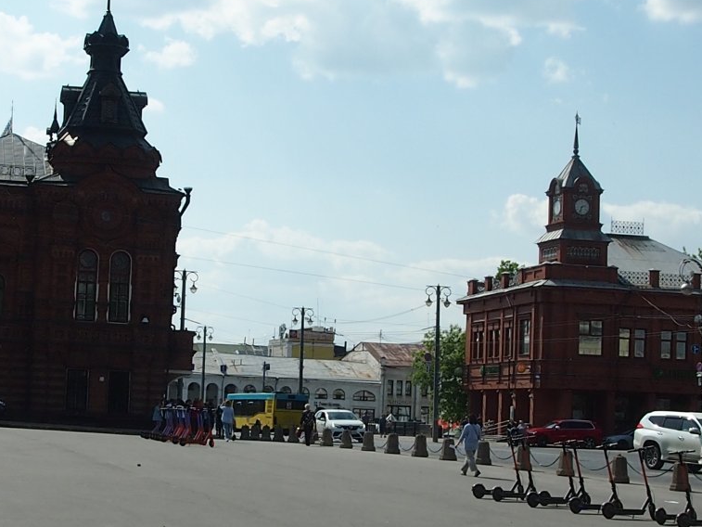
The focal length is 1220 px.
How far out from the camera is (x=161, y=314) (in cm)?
6204

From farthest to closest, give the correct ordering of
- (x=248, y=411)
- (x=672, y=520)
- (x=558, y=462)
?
(x=248, y=411)
(x=558, y=462)
(x=672, y=520)

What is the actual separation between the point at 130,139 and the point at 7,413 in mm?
15852

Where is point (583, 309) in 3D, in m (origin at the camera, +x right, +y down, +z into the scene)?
(14.90, 2.96, 79.12)

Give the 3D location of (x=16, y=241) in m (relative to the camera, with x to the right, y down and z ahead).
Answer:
(-17.11, -1.13, 61.67)

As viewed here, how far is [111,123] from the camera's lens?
6390 centimetres

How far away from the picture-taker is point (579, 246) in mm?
80351

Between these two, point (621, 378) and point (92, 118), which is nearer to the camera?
point (92, 118)

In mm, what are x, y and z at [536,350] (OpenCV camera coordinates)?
(11977, 5624, 79541)

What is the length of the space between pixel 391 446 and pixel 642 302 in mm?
39606

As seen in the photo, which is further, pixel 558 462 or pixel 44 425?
pixel 44 425

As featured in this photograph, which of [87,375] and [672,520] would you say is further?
[87,375]

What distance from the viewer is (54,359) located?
60.3 metres

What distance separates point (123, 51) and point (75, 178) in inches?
388

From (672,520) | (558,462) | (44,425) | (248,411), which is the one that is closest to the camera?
(672,520)

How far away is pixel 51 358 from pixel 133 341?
163 inches

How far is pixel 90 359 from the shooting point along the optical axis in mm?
60759

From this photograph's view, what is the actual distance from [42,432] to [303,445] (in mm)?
11557

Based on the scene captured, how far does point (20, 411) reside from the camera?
59.4 metres

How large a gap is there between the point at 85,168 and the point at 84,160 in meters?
0.44

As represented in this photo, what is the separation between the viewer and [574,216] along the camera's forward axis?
3166 inches

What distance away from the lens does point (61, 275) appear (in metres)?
61.2

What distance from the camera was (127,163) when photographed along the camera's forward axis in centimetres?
6274
